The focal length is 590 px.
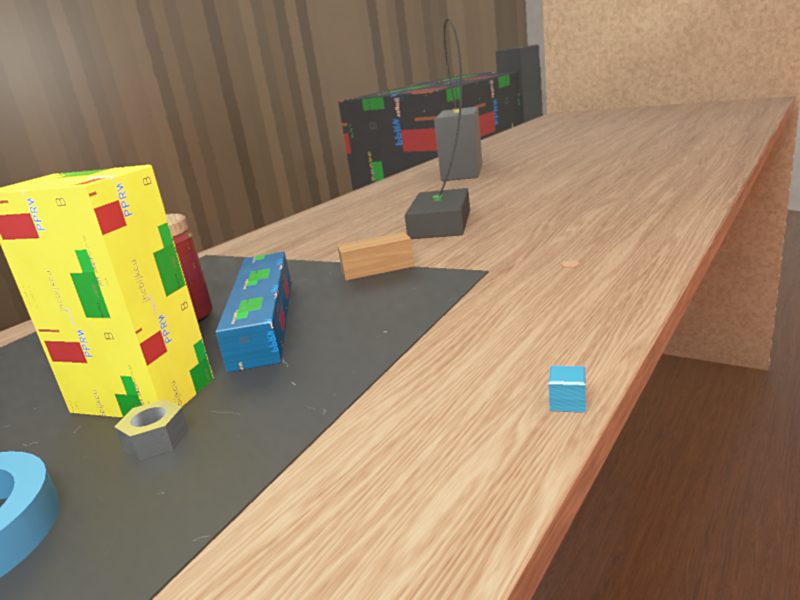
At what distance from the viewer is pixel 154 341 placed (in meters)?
0.426

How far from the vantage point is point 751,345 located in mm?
1810

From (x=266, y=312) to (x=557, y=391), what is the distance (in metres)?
0.255

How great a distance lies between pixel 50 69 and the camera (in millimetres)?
2953

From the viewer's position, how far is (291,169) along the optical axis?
12.230 ft

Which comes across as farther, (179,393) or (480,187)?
(480,187)

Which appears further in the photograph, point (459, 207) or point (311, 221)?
point (311, 221)

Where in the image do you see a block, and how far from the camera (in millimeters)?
[376, 255], 668 millimeters

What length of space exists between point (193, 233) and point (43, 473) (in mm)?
3366

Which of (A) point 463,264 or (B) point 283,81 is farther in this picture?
(B) point 283,81

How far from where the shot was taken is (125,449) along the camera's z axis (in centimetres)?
40.4

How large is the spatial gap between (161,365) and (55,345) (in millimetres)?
85

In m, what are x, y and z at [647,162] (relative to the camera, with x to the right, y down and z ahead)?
(0.434, -0.241, 1.031)

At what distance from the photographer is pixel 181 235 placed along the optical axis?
0.582 metres

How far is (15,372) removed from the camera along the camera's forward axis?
1.830 ft

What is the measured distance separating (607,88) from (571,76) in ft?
0.386

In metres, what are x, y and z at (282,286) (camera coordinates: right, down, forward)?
(-0.120, -0.014, 0.598)

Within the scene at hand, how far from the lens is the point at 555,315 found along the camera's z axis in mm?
518
